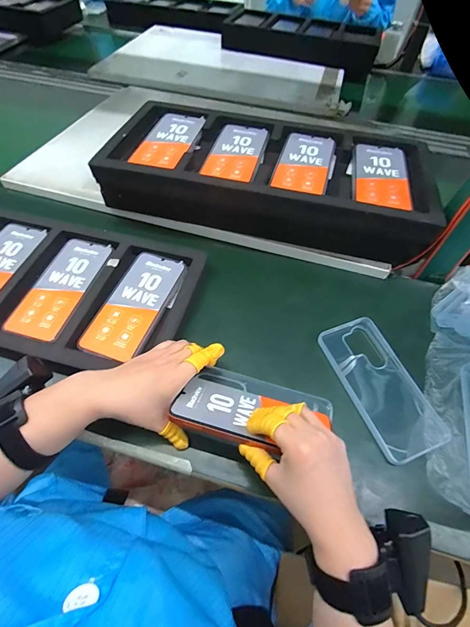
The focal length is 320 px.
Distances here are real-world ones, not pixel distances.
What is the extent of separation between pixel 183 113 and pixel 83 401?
0.506m

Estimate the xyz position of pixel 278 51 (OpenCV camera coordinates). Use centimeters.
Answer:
(13.9, -83.9, 102.1)

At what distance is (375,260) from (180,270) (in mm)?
296

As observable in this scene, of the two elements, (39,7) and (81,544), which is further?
(39,7)

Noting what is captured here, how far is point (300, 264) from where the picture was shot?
1.670 ft

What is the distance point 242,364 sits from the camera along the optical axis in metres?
0.408

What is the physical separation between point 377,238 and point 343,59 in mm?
851

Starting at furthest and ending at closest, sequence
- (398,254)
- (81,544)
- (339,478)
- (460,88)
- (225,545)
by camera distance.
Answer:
(460,88) > (398,254) > (225,545) > (339,478) > (81,544)

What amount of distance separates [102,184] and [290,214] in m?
0.285

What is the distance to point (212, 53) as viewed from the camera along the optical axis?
1.025m

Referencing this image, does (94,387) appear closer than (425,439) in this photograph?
Yes

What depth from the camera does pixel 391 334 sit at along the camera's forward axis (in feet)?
1.436

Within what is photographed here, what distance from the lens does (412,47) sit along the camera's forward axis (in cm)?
97.1

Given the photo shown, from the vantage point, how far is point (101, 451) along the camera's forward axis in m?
0.573

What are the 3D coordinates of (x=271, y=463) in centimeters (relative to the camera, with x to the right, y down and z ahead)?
(3.3, 13.6, 28.9)

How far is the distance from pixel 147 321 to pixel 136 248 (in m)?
0.129

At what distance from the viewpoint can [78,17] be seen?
1141 millimetres

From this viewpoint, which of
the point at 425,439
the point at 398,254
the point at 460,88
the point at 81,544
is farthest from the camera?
the point at 460,88

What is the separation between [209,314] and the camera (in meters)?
0.450

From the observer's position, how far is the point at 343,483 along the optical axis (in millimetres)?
266

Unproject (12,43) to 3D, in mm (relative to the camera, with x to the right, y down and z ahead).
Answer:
(-705, -857, 1011)

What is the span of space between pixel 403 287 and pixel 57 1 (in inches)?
58.01

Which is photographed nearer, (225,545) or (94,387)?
(94,387)
